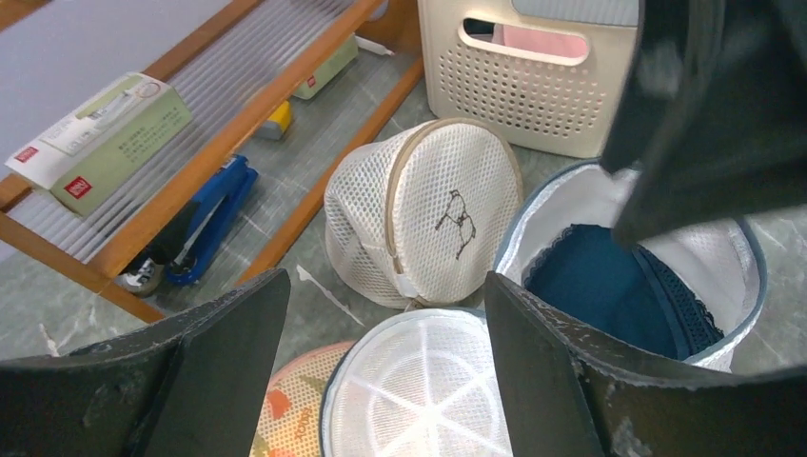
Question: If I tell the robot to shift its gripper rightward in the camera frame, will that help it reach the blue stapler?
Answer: no

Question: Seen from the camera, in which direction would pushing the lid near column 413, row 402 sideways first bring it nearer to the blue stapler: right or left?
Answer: left

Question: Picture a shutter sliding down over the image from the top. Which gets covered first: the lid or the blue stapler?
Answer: the blue stapler

